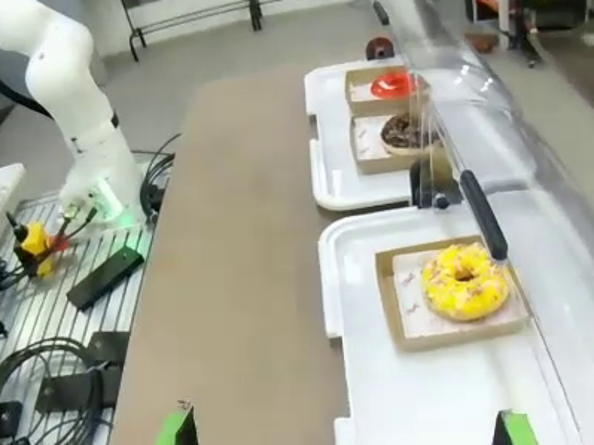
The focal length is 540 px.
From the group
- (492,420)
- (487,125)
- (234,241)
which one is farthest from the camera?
(234,241)

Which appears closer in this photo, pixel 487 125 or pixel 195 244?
pixel 487 125

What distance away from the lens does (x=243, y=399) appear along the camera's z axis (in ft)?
1.731

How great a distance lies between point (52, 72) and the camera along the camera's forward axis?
2.821 feet

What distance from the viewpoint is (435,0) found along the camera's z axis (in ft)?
12.734

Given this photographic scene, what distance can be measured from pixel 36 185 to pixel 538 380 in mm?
3042

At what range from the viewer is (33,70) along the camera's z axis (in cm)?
85.2

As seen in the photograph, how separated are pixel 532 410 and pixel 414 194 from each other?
0.312 meters

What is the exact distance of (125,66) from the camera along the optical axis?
13.220 ft

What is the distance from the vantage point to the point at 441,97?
54.8 centimetres

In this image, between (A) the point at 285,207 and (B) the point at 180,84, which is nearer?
(A) the point at 285,207

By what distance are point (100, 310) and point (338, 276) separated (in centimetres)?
49.2

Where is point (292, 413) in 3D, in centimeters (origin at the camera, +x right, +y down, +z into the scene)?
(-0.5, 18.5, 50.4)

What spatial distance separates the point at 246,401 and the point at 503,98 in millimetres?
434

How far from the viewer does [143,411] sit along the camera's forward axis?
0.538m

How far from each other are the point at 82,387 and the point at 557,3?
10.276 ft

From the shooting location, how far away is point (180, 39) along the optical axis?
4211 millimetres

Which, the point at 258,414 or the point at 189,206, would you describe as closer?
the point at 258,414

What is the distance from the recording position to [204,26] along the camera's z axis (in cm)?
418.6

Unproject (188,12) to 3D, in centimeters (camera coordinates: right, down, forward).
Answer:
(-88.2, -171.0, 411.4)

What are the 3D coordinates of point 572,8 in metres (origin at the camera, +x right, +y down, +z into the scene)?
(1.610, -1.321, 2.768)

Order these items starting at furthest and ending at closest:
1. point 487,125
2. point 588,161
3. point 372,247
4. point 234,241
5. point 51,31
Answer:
point 588,161, point 51,31, point 234,241, point 372,247, point 487,125

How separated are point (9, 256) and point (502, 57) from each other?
9.234 feet
